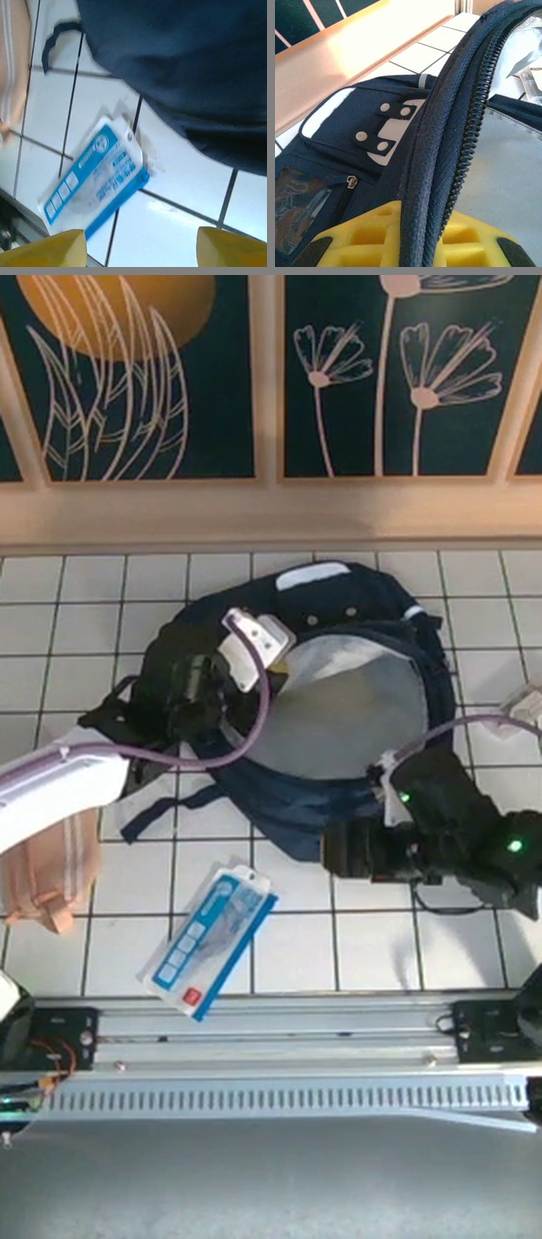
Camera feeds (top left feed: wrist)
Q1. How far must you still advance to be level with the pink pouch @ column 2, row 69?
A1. 31 cm ahead.

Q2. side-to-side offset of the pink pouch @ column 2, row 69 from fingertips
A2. 20 cm left, roughly.

